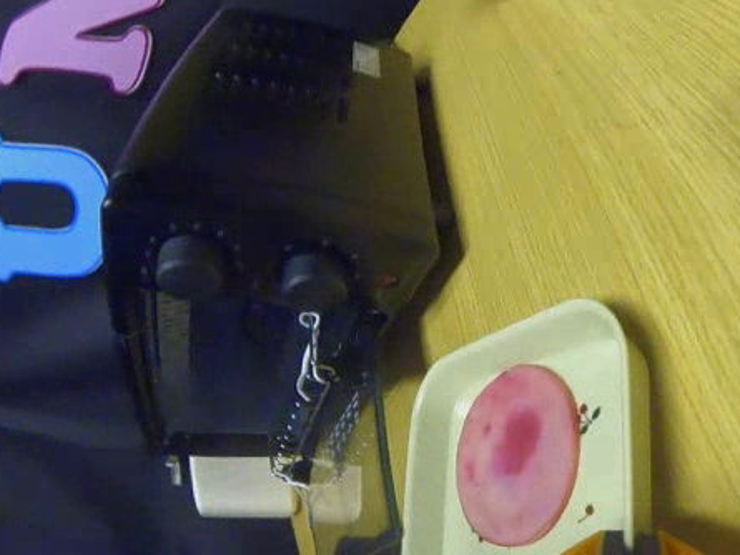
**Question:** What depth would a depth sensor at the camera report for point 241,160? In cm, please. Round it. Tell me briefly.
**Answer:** Close to 26 cm.

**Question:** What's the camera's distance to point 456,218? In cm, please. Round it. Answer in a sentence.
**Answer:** It's roughly 31 cm from the lens.

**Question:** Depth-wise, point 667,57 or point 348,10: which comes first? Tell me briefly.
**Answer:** Looks like point 667,57.

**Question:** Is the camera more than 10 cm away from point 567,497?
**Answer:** Yes

